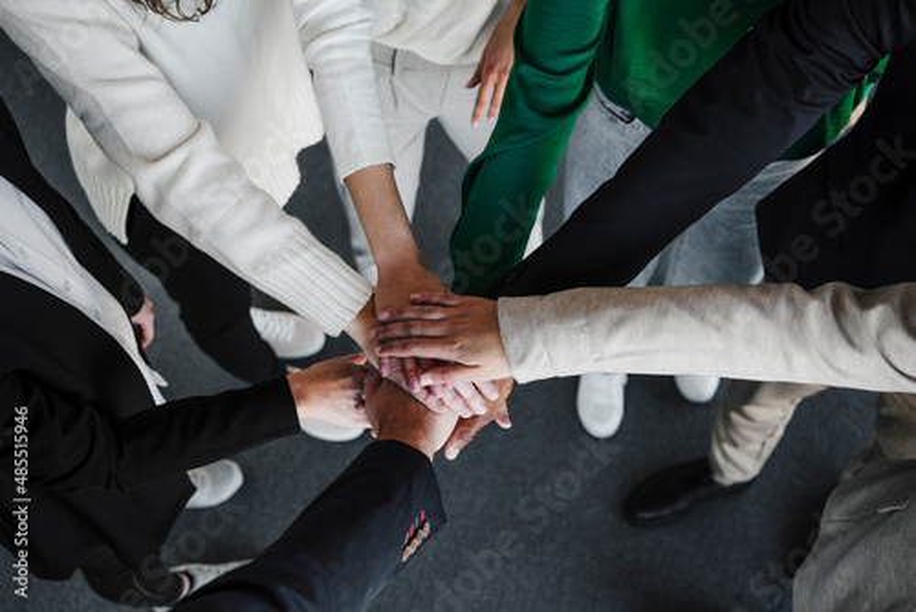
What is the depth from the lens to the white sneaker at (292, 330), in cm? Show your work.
Edges: (255, 329), (325, 339)
True size across the view ≈ 17.8 cm
Size in pixels = √((325 - 255)² + (339 - 329)²) = 71 px
Focal length ≈ 770 px
Distance from the camera = focal length · true size / size in pixels = 770 · 17.8 / 71 = 193.0 cm
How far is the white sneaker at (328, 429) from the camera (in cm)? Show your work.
Edges: (300, 425), (360, 436)
True size across the view ≈ 14.5 cm
Size in pixels = √((360 - 300)² + (436 - 425)²) = 61 px
Distance from the camera = focal length · true size / size in pixels = 770 · 14.5 / 61 = 183.0 cm
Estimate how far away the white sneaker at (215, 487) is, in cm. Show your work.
Edges: (188, 501), (243, 483)
True size across the view ≈ 13.2 cm
Size in pixels = √((243 - 188)² + (501 - 483)²) = 58 px
Distance from the camera = focal length · true size / size in pixels = 770 · 13.2 / 58 = 175.2 cm
